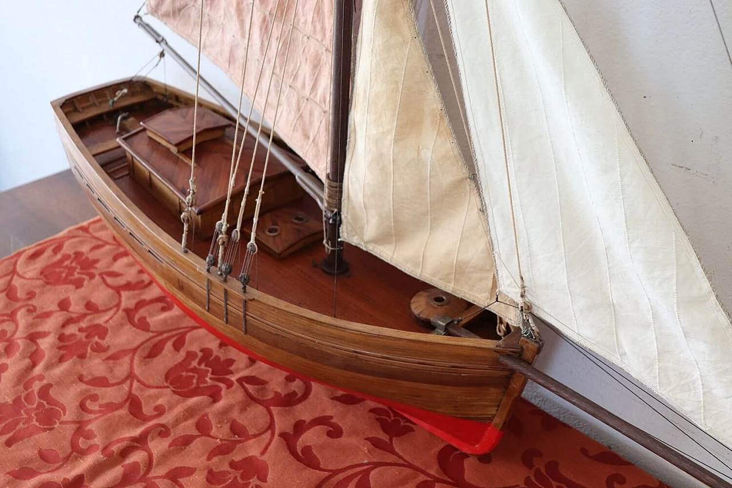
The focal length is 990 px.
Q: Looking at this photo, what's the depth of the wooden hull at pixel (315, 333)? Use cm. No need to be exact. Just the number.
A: 92
